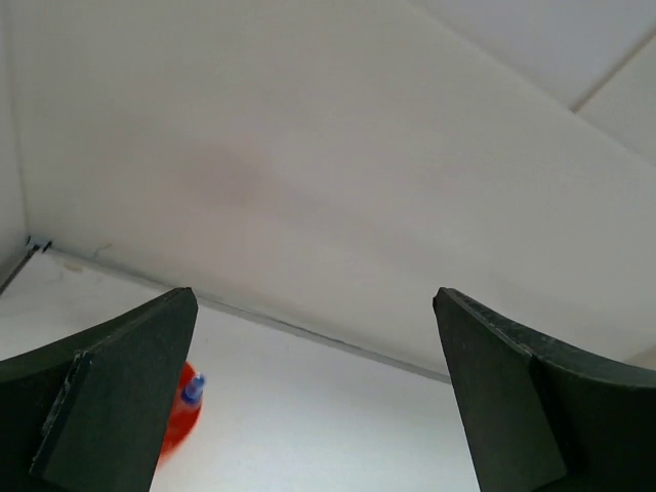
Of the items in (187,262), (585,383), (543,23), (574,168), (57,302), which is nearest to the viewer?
(585,383)

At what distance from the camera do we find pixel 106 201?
0.61 metres

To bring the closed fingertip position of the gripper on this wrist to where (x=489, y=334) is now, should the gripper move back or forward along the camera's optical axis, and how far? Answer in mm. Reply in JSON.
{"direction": "back", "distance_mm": 50}

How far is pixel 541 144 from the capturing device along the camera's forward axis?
0.52 m

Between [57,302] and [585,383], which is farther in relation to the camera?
[57,302]

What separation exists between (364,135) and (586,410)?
0.49 metres

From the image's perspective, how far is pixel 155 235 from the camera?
65.9 cm

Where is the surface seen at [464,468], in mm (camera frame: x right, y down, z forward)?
(258, 418, 766)

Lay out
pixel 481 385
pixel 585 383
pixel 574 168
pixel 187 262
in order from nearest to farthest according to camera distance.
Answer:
pixel 585 383 → pixel 481 385 → pixel 574 168 → pixel 187 262

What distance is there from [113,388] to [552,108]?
0.55 meters

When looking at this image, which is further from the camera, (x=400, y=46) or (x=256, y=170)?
(x=256, y=170)

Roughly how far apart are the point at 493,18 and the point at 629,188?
0.33m

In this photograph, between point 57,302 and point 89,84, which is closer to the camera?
point 89,84

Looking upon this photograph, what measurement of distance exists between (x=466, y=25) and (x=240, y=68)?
0.26 meters

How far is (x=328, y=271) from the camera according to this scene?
701mm

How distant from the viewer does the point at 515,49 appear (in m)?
0.45

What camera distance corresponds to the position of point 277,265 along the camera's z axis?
69.6cm

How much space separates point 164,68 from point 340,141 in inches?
9.05

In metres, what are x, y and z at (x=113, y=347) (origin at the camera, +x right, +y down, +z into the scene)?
(-0.052, 0.023, 0.094)

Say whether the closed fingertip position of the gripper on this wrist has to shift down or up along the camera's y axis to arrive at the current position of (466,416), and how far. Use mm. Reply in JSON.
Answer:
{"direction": "down", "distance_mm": 33}

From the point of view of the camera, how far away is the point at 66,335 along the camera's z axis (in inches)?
22.55

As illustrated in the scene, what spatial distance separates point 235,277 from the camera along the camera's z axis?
72.2 cm

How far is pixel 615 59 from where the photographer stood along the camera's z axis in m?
0.45

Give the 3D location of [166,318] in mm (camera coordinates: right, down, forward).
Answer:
(-51, 21, 124)

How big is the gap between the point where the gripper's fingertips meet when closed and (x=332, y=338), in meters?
0.70

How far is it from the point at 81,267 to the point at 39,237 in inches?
3.69

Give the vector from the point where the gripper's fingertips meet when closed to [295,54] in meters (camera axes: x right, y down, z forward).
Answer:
(-0.034, -0.241, 0.306)
